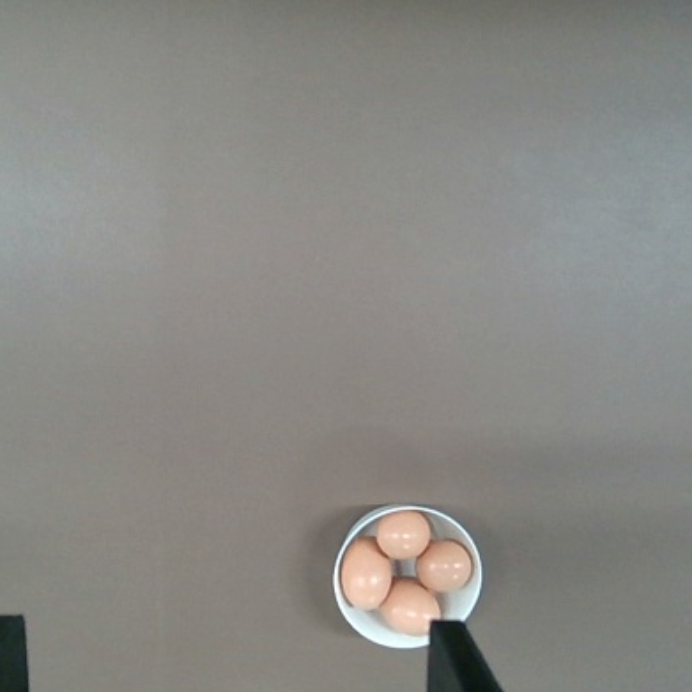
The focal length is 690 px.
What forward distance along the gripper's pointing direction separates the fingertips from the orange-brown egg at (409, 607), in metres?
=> 0.344 metres
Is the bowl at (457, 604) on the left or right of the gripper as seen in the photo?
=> Right
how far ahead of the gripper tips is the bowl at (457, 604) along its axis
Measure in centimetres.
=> 36.8 centimetres
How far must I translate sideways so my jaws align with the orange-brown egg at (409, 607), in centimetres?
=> Right: 11.5 centimetres
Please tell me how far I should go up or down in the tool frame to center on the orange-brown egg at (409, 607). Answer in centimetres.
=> Down: 15.2 centimetres
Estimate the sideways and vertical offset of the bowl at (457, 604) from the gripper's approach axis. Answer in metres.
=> Right: 0.158 metres, then down: 0.161 metres
